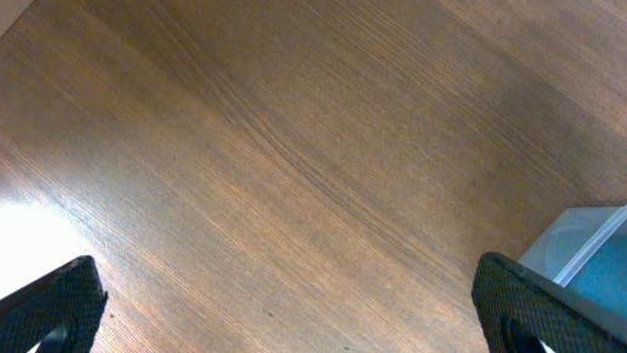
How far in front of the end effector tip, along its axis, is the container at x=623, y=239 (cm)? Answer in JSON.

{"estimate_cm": 22.1}

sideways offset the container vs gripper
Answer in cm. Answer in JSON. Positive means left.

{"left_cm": -31.9}

